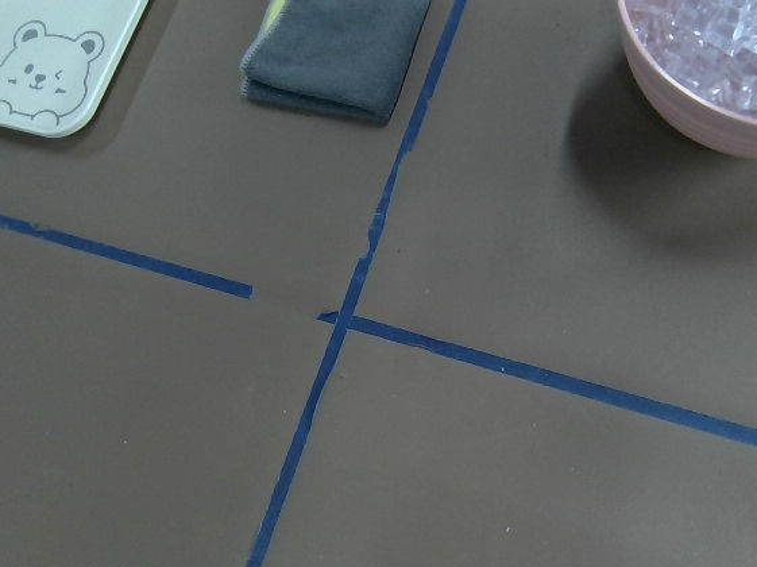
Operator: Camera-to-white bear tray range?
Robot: Around 52.1 cm
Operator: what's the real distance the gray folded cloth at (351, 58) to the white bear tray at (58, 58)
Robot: Around 26.3 cm
